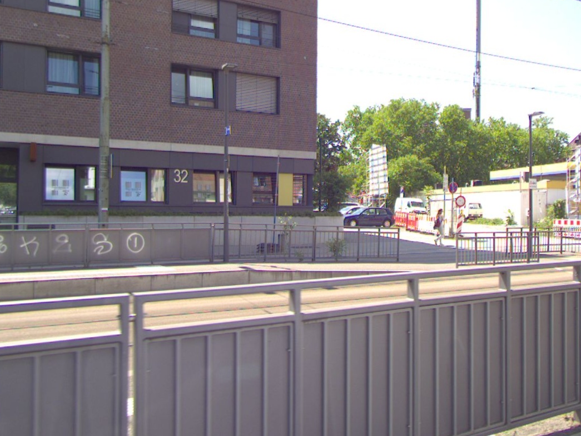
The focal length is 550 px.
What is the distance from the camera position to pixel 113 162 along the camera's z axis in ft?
70.8

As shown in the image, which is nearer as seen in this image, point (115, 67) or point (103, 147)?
point (103, 147)

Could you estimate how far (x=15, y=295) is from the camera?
30.9ft

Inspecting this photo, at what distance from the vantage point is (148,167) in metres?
22.5

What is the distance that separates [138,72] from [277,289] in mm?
14748

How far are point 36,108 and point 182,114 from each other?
5.39 m

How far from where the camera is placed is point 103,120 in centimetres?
1825

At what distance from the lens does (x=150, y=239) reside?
503 inches

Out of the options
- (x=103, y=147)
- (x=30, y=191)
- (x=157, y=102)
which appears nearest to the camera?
(x=103, y=147)

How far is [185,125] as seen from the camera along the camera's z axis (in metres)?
22.7

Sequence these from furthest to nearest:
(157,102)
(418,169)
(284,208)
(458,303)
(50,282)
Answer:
1. (418,169)
2. (284,208)
3. (157,102)
4. (50,282)
5. (458,303)

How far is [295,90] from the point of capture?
82.3 ft

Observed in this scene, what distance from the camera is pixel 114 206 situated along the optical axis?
21.0m

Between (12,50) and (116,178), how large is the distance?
227 inches

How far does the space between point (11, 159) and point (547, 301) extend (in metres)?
20.2

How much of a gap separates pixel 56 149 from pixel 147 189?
366 centimetres

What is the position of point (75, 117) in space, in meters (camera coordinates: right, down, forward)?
(-8.13, -3.65, 20.83)

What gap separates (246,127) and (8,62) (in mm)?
9333

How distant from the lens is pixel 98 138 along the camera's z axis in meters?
21.3

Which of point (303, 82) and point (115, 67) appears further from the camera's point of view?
point (303, 82)

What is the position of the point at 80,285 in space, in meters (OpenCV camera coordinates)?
(-3.74, 1.15, 9.95)

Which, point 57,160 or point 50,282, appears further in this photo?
point 57,160

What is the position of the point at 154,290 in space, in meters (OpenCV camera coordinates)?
(-2.49, 1.27, 10.20)
